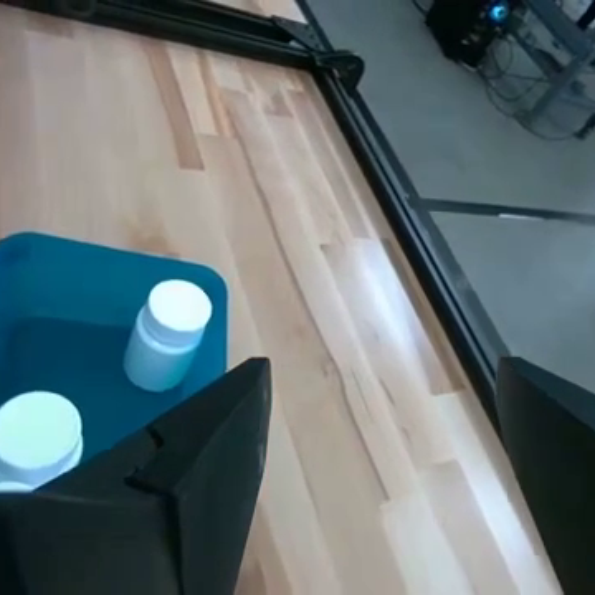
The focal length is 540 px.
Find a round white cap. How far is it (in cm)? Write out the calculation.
Pixel: (177, 313)
Opposite edges: (166, 343), (188, 283)
Size in the image = √((188 − 166)² + (343 − 283)²) = 64 px
True size ≈ 3.6 cm
Distance = focal length × true size / size in the image = 540 × 3.6 / 64 = 30.4 cm
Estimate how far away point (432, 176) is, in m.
2.47
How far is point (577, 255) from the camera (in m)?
2.57
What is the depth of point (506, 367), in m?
0.10
